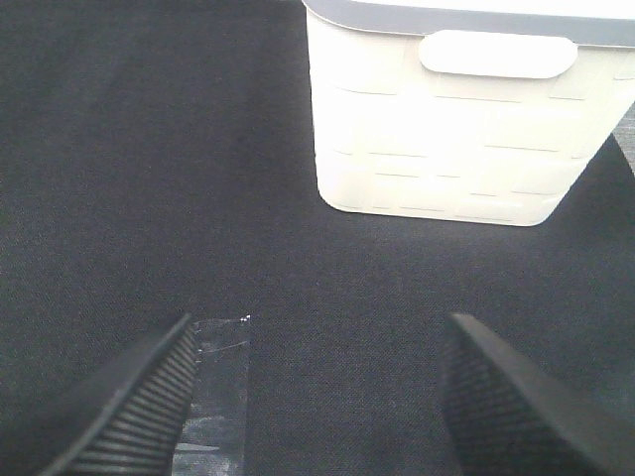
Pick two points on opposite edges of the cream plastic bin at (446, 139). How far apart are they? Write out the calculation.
True size ≈ 20.1 cm
Edge pixels: (313, 113), (625, 113)
Size in the image = 625 - 313 = 312 px
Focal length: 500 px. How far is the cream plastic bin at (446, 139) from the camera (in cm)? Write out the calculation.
Distance from the camera = focal length · true size / size in the image = 500 · 20.1 / 312 = 32.2 cm
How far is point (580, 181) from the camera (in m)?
0.489
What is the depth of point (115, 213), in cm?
44.5
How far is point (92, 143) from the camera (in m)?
0.498
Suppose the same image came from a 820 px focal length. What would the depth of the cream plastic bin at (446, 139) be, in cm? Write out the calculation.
Distance from the camera = focal length · true size / size in the image = 820 · 20.1 / 312 = 52.8 cm
